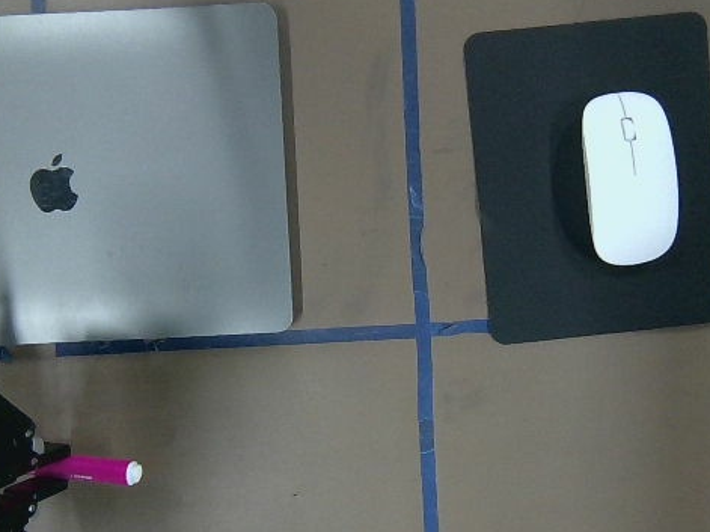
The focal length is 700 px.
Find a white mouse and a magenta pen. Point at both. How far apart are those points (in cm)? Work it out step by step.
White mouse: pixel (626, 131), depth ≈ 44.2 cm
Magenta pen: pixel (86, 469), depth ≈ 42.5 cm
Difference in the image plane ≈ 39.5 cm
Depth difference = 44.2 − 42.5 = 1.7 cm
Total distance = √(difference in the image plane² + depth difference²) = √(39.5² + 1.7²) = 39.5 cm
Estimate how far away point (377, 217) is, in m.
0.464
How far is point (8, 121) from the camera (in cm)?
44.8
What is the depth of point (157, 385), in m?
0.470
